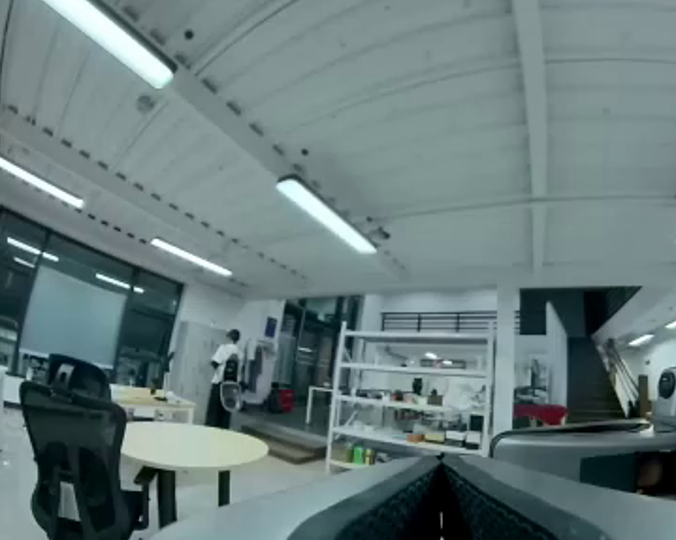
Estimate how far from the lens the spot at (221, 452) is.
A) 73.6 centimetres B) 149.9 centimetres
B)
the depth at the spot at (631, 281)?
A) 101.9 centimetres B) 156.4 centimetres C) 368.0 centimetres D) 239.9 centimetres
D)
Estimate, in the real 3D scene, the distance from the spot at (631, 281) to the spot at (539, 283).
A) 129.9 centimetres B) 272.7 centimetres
A)
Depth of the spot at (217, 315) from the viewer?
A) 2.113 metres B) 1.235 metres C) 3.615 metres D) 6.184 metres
D)
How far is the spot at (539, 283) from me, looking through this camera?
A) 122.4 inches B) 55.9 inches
A)
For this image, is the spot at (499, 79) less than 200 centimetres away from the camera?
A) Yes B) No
A)
